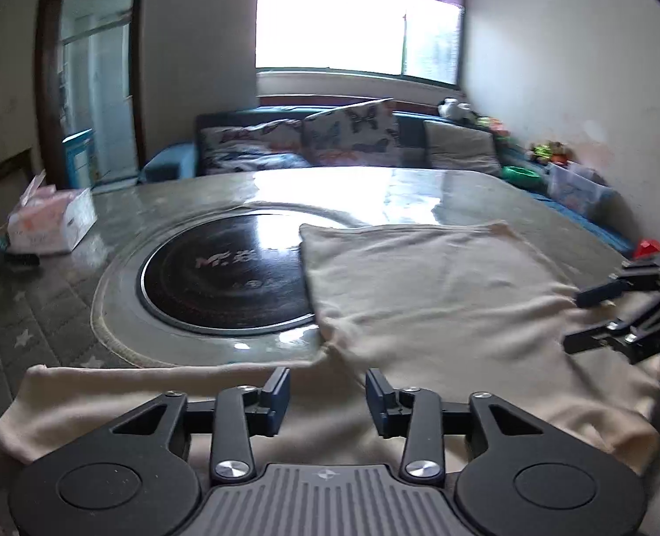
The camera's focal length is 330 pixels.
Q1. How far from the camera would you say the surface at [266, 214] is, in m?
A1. about 0.424 metres

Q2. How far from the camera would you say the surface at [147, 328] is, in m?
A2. about 0.225 metres

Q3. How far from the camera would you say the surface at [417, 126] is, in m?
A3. about 2.128 metres

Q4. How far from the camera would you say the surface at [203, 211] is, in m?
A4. about 0.435 metres

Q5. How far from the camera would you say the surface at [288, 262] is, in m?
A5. about 0.320 metres

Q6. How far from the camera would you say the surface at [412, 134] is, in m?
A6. about 2.137 metres

